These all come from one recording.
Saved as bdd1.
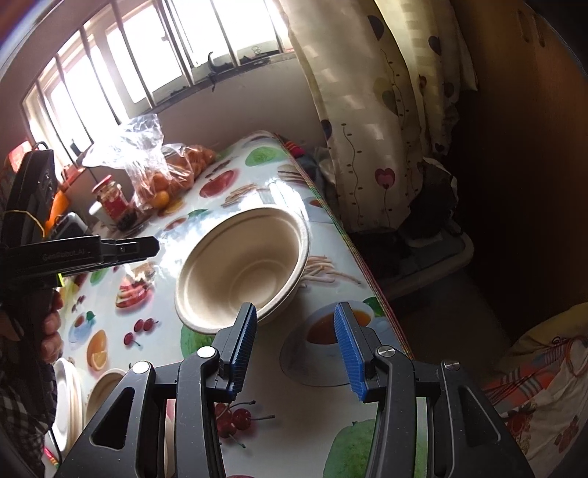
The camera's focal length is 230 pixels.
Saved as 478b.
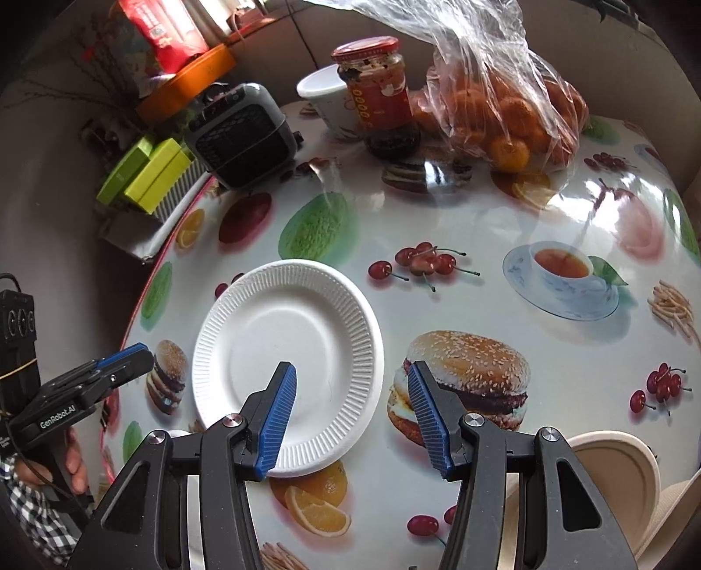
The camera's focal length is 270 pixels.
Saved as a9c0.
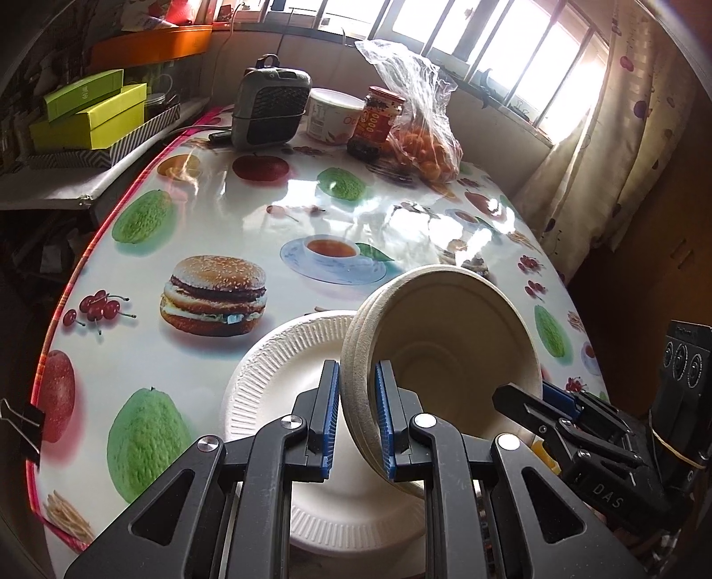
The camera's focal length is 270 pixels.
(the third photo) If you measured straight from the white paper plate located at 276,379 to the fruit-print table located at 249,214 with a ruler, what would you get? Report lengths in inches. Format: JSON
{"answer_in": 7.5}
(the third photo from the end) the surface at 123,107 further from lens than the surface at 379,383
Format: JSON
{"answer": true}
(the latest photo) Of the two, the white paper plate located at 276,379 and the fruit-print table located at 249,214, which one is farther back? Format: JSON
{"answer": "fruit-print table"}
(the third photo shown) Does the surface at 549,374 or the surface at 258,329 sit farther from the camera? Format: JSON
{"answer": "surface at 549,374"}
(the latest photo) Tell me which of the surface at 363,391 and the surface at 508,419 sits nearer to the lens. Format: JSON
{"answer": "surface at 363,391"}
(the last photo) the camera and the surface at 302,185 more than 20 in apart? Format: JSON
{"answer": false}
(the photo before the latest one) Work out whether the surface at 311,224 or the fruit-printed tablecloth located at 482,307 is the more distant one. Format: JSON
{"answer": "surface at 311,224"}
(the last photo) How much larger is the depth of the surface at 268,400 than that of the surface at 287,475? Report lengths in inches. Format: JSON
{"answer_in": 3.9}
